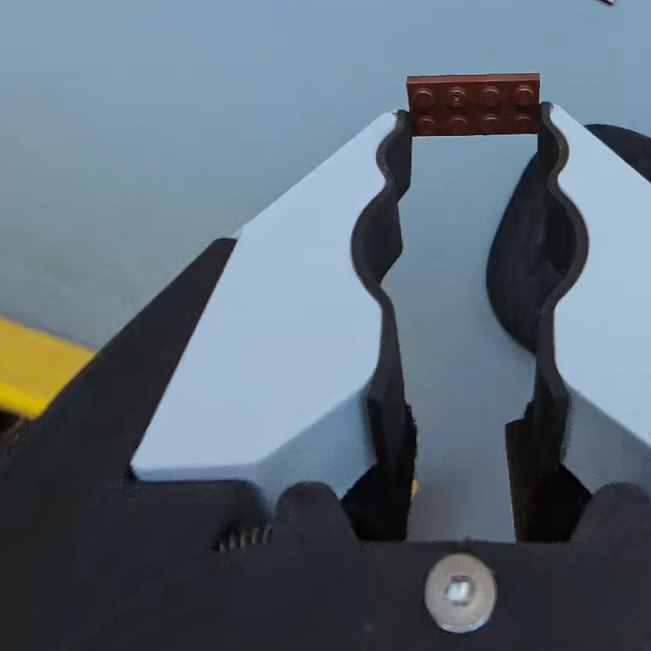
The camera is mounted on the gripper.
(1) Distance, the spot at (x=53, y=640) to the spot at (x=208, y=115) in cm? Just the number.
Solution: 26.6
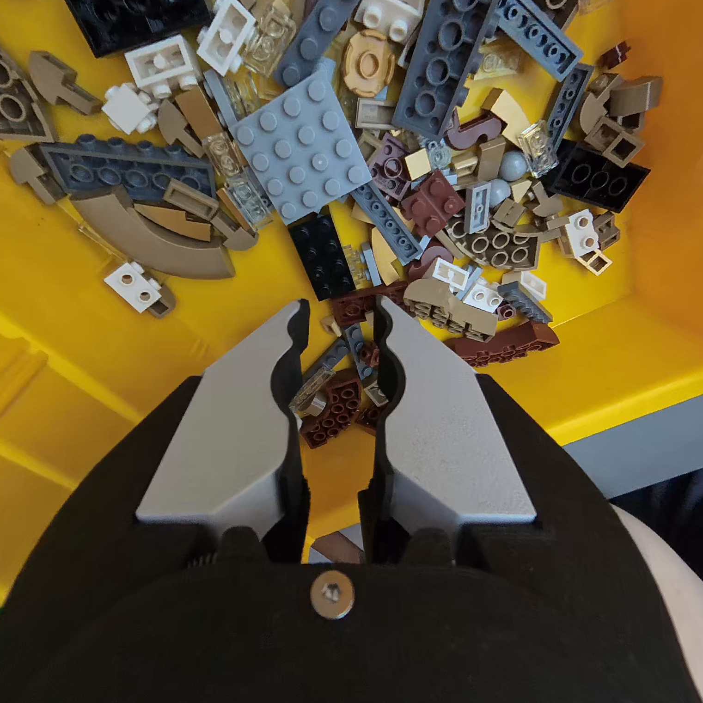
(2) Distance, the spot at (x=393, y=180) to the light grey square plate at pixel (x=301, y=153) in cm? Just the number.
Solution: 3.5
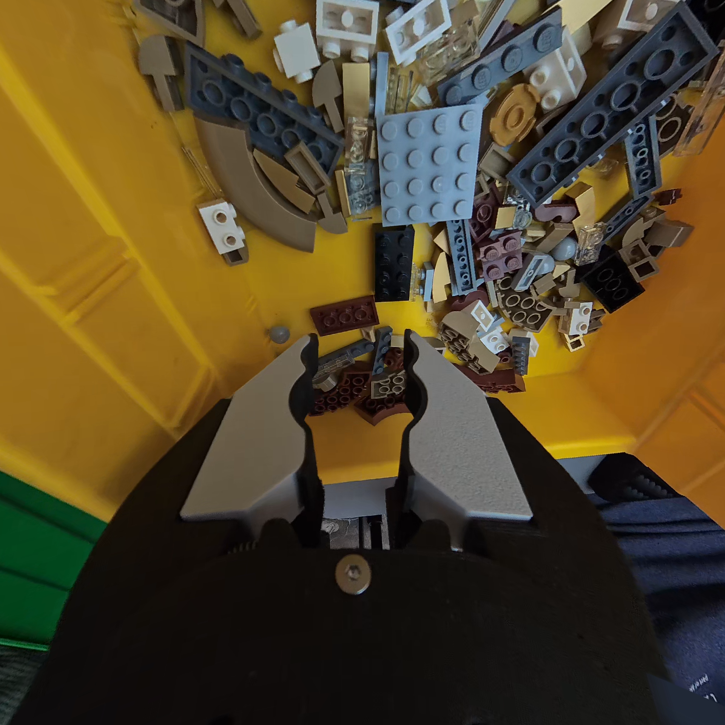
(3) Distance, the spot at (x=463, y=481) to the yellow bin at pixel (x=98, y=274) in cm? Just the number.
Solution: 9.8
